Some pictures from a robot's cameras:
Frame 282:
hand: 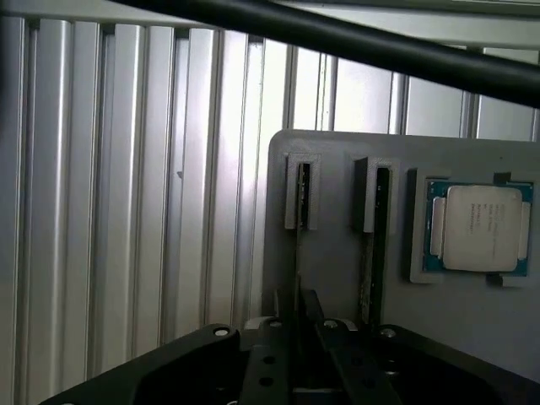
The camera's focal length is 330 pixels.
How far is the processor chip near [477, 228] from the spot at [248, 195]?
Measured point to point, the processor chip near [477, 228] and the spot at [248, 195] are 11.7 cm apart.
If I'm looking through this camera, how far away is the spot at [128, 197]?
As far as I can tell, the spot at [128, 197] is 18.2 cm from the camera.
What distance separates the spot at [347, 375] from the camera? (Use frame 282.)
Along the camera's viewing axis, the spot at [347, 375] is 7.9 cm out.
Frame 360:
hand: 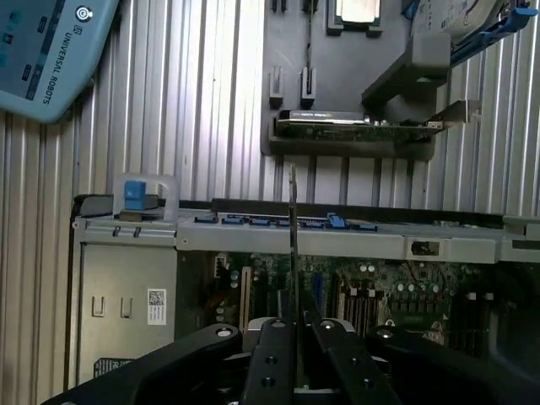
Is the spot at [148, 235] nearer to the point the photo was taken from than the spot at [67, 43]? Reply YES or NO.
YES
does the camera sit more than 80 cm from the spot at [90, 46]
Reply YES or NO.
NO
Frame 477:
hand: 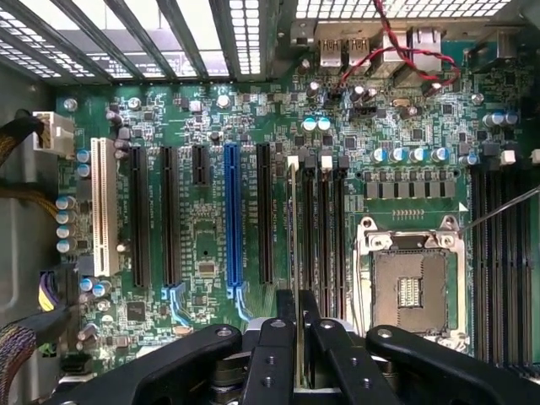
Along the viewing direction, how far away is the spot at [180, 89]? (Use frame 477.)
From where the picture was taken, the spot at [180, 89] is about 21.9 cm away.
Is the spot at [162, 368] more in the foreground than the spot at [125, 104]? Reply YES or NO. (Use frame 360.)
YES
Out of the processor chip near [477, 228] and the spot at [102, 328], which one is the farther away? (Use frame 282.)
Between the spot at [102, 328] and the processor chip near [477, 228], the one that lies farther from the camera is the spot at [102, 328].
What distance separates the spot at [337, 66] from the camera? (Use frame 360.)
The spot at [337, 66] appears at a camera distance of 38.6 cm.
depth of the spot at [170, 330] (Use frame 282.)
The spot at [170, 330] lies at roughly 18.6 cm from the camera.
